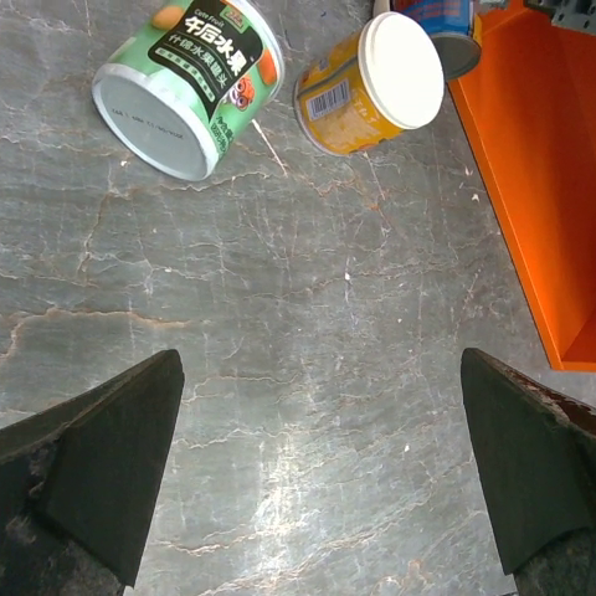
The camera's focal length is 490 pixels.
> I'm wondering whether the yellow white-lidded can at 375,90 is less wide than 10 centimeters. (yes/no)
yes
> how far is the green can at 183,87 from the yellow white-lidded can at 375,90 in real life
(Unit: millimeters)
114 millimeters
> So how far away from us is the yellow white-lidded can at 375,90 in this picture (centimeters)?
27 centimeters
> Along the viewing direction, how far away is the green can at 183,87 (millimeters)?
203 millimeters
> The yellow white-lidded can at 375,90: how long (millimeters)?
94 millimeters
